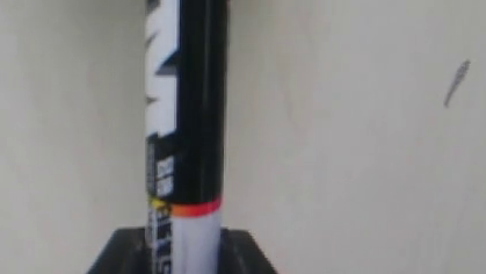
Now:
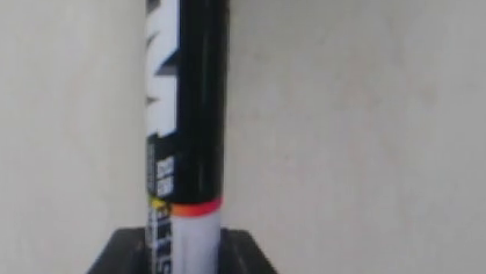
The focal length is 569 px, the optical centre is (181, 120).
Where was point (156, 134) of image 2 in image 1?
moved
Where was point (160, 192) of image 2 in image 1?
moved
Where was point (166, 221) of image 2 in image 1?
moved
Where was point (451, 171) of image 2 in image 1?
out of view
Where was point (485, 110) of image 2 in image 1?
out of view
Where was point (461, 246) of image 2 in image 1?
out of view
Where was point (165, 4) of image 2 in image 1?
moved
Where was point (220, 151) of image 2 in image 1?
moved
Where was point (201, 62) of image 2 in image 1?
moved
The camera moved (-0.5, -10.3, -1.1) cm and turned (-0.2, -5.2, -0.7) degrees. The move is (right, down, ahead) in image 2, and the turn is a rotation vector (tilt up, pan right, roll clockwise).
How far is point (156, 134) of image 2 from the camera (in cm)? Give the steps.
Same point in image 1: it moved, so can't triangulate
Depth ≈ 9.7 cm
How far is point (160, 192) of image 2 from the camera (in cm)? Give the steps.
Same point in image 1: it moved, so can't triangulate
Depth ≈ 9.9 cm
